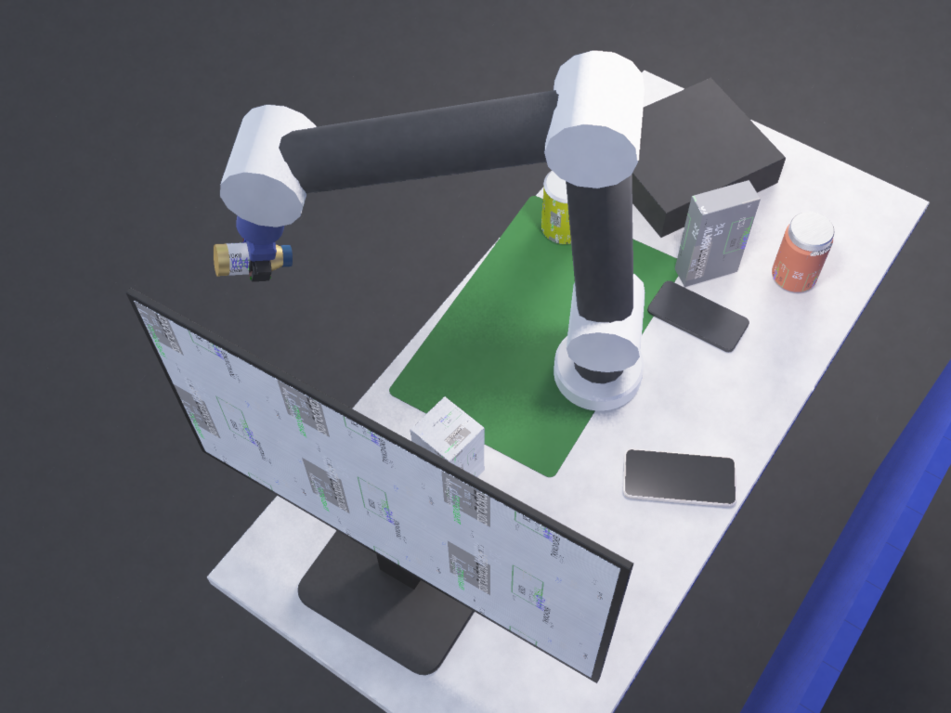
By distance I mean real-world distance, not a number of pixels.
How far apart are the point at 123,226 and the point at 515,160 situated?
74.92 inches

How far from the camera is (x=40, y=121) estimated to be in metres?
3.068

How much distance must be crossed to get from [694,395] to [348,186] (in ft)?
2.056

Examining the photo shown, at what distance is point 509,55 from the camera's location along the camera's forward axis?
10.444 ft

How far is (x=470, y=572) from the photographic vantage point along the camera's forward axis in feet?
4.098

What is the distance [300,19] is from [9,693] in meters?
2.012

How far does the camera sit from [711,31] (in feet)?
10.585

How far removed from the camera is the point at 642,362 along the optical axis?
1.618 metres

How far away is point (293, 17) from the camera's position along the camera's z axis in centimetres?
327.8

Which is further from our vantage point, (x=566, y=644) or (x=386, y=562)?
(x=386, y=562)

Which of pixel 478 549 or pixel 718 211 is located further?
pixel 718 211

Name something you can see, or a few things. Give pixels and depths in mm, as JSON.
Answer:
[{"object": "jar", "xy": [802, 252], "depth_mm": 1639}]

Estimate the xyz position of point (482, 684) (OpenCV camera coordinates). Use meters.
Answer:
(0.009, 0.417, 1.408)

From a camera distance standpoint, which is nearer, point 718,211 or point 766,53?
point 718,211

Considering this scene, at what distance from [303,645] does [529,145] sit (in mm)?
707

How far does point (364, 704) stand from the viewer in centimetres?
221.5

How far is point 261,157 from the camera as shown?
4.229ft

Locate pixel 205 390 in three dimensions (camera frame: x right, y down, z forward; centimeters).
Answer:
(-30.9, 3.9, 127.0)
